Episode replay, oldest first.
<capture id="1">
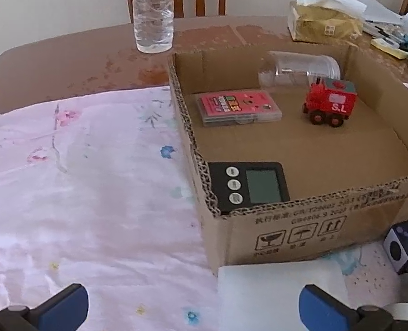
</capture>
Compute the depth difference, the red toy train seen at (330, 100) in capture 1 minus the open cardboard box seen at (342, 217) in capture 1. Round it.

0.12 m.

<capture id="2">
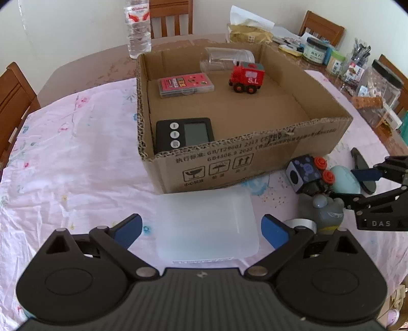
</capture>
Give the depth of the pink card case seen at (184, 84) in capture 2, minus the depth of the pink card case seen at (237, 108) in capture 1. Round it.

-0.08 m.

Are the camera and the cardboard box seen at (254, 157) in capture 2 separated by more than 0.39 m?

No.

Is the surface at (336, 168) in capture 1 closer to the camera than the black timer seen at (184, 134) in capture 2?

No.

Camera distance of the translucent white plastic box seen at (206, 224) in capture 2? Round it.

0.15 m.

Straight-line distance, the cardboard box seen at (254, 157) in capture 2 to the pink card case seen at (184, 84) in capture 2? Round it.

0.18 m.

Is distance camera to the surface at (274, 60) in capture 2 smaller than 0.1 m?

No.

